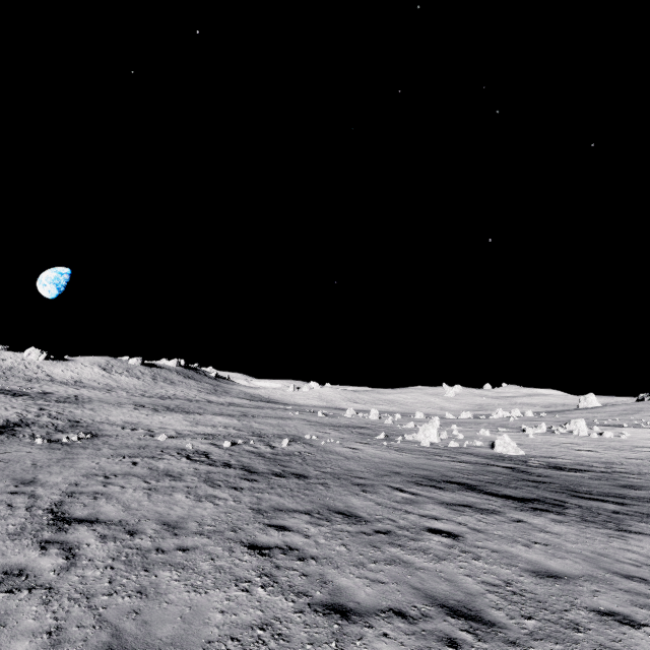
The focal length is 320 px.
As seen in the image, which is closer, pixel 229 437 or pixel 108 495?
pixel 108 495

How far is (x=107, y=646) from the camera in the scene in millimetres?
3584

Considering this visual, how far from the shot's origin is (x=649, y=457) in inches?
867

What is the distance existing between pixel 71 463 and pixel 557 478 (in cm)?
2018

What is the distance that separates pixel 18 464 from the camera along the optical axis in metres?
11.4

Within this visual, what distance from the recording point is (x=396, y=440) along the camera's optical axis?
25.3 metres

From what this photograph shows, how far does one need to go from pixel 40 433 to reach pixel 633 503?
27.7 meters

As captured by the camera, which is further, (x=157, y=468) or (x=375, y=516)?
(x=157, y=468)

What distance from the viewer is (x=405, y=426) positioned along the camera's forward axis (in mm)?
37000

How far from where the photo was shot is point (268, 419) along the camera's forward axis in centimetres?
3359

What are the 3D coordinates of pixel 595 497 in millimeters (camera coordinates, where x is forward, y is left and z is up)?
(12039, -10026, -6377)

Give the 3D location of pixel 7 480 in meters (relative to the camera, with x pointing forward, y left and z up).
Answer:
(9.35, 9.13, -4.49)

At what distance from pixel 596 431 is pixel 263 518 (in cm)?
3848

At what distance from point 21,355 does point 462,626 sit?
289 feet

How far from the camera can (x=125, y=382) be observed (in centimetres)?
6462

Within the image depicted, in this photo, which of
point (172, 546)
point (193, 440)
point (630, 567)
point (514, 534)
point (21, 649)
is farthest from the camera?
point (193, 440)

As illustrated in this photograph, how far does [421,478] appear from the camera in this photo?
12.9m

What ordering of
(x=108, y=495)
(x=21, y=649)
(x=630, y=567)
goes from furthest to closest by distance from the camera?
(x=108, y=495)
(x=630, y=567)
(x=21, y=649)

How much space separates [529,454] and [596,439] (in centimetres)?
1262

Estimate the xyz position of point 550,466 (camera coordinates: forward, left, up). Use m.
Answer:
(17.98, -12.50, -7.84)

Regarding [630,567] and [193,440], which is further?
[193,440]

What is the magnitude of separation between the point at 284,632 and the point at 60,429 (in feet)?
74.1

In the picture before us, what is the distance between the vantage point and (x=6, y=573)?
480 centimetres
